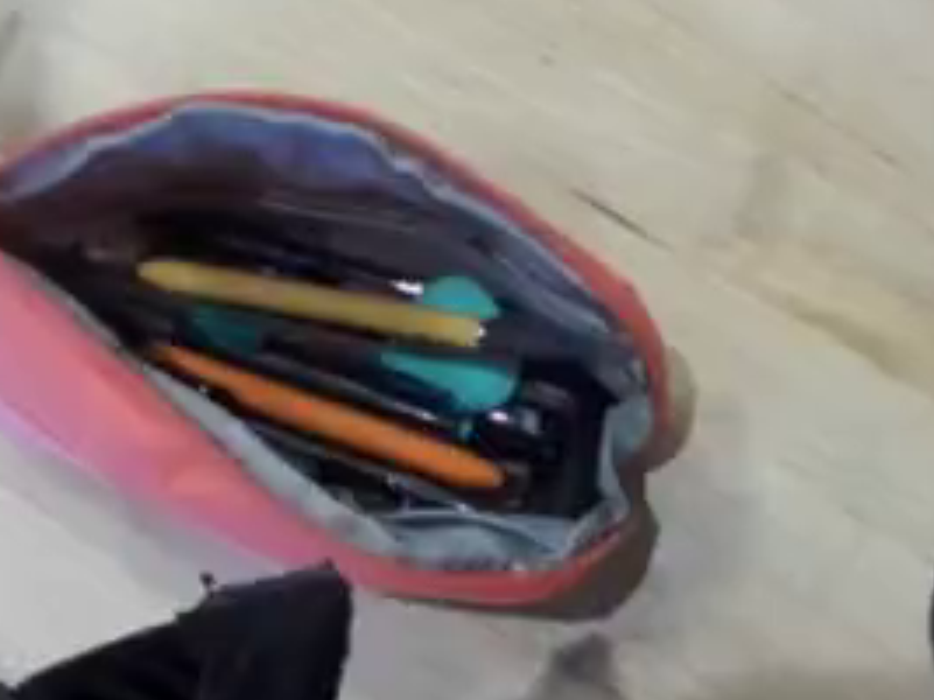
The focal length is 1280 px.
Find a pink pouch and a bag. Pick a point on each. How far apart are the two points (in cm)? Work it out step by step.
Pink pouch: pixel (204, 148), depth ≈ 33.6 cm
Bag: pixel (351, 197), depth ≈ 35.9 cm
Gap in the image plane ≈ 3.4 cm
Depth gap = 35.9 - 33.6 = 2.3 cm
Distance = √(gap in the image plane² + depth gap²) = √(3.4² + 2.3²) = 4.1 cm
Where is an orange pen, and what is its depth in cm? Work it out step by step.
Pixel: (274, 400)
Edge pixels: (153, 356), (501, 483)
Span in pixels = √((501 - 153)² + (483 - 356)²) = 370 px
Real span ≈ 11.1 cm
Distance = focal length × real span / span in pixels = 1280 × 11.1 / 370 = 38.4 cm
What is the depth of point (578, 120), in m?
0.43
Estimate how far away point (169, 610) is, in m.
0.41
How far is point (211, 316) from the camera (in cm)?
38.7
